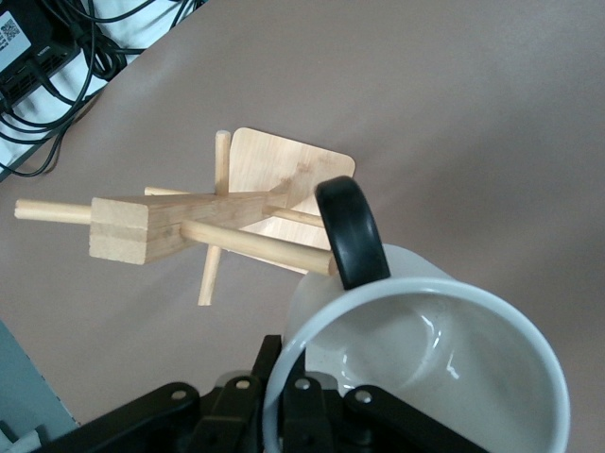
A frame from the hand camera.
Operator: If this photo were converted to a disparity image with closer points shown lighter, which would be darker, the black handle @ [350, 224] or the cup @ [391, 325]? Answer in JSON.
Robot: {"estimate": "the cup"}
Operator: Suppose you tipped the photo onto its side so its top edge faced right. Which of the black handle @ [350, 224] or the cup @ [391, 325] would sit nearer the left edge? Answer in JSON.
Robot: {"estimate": "the cup"}
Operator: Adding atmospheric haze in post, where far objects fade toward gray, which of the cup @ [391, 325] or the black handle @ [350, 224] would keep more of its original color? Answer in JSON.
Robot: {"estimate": "the black handle"}
